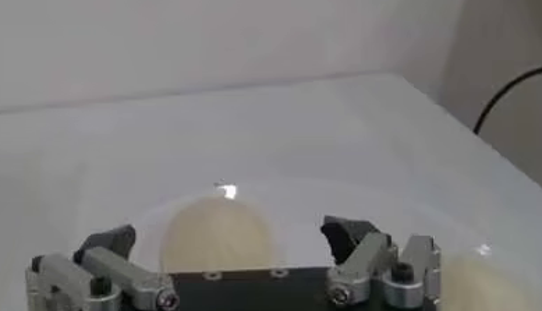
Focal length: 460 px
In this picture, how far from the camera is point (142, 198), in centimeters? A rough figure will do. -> approximately 41 centimeters
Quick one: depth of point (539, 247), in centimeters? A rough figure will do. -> approximately 38 centimeters
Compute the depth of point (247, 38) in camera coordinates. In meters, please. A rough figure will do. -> approximately 0.58 meters
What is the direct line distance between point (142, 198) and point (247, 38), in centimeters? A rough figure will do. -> approximately 26 centimeters
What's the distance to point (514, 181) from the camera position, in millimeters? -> approximately 449 millimeters
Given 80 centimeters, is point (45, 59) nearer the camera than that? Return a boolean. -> true
